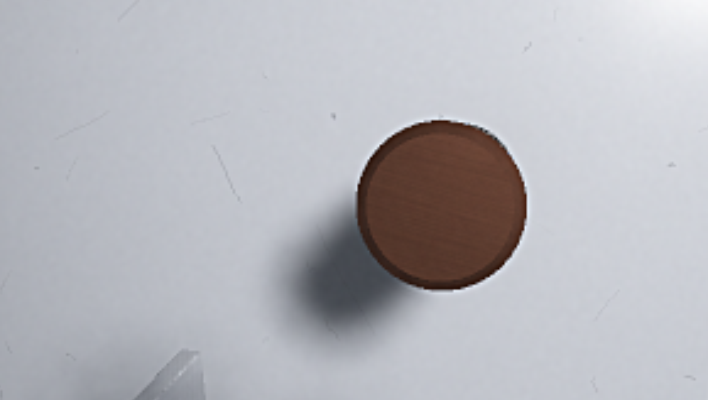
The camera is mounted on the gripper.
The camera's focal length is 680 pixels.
| the can located at column 442, row 204 distance from viewpoint | 203 mm |
| pixel column 113, row 160 depth (from camera) | 373 mm |
| true distance pixel column 224, row 94 to the can located at column 442, row 204 | 188 mm |
